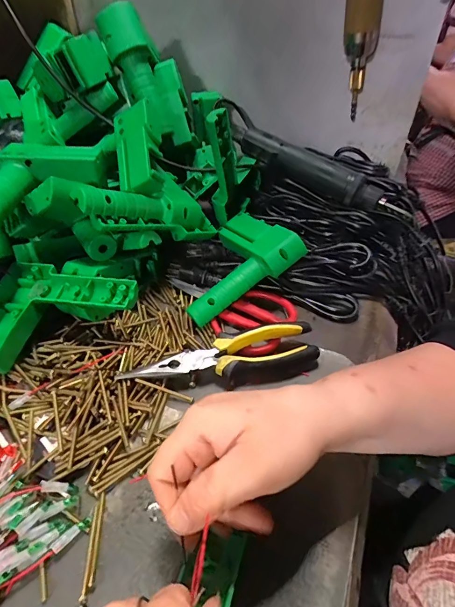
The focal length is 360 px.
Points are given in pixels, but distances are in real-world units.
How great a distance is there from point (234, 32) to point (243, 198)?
0.741 ft

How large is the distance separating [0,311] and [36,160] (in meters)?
0.166

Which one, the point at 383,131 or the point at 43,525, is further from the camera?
the point at 383,131

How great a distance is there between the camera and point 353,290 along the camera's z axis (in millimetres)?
452

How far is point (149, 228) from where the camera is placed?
0.402 metres

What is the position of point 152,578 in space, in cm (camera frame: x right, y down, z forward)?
(-4.9, 18.0, 23.7)

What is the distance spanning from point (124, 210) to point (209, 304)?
0.135 m

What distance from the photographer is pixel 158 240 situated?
1.364 feet

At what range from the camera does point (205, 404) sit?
0.694 feet

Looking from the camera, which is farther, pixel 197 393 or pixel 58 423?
pixel 197 393

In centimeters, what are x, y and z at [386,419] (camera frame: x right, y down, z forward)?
(9.9, 7.2, 22.5)

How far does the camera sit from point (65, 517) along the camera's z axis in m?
0.263

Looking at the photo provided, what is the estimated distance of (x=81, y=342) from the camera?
1.236ft

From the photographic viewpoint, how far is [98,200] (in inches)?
14.11

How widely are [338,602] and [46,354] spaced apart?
0.322m

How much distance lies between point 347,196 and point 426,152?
89.0 centimetres

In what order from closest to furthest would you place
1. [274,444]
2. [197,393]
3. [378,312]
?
[274,444], [197,393], [378,312]

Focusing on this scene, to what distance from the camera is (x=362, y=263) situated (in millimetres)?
453

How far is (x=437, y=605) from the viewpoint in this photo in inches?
7.41

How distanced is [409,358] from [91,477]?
26.1cm

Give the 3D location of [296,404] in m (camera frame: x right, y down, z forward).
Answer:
(0.040, 0.059, 0.210)

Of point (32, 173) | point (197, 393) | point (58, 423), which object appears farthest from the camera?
point (32, 173)

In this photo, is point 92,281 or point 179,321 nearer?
point 92,281
